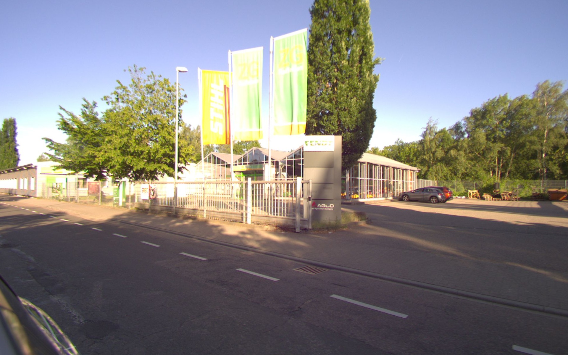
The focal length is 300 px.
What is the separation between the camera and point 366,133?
11.7 m

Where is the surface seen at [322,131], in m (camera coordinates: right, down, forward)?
(1.76, -1.82, 12.26)

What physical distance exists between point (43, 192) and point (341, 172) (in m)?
34.4

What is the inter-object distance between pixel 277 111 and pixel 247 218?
4.57m

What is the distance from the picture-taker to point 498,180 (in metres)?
42.2

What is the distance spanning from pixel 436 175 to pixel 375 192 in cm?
3140

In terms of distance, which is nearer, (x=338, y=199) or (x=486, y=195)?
(x=338, y=199)

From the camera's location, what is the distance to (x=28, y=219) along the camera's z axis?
10766 millimetres

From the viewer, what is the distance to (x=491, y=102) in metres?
47.3

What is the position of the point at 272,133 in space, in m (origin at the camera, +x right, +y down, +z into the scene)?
(-0.29, -1.56, 10.98)

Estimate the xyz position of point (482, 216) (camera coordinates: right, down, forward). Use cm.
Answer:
(995, 193, 1447)

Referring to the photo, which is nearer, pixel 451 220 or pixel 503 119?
pixel 451 220

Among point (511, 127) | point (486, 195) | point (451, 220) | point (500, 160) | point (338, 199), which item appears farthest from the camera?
point (500, 160)

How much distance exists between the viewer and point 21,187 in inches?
1524

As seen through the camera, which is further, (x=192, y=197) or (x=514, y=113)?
(x=514, y=113)

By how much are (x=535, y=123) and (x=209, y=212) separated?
5144cm

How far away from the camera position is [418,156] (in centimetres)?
5447

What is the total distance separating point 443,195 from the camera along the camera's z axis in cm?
2894

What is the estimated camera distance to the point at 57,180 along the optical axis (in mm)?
33458

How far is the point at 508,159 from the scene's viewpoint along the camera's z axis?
4680 centimetres

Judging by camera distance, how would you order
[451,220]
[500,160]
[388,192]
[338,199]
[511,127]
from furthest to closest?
[500,160] → [511,127] → [388,192] → [451,220] → [338,199]

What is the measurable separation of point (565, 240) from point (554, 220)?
6807 mm

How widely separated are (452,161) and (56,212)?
5316 centimetres
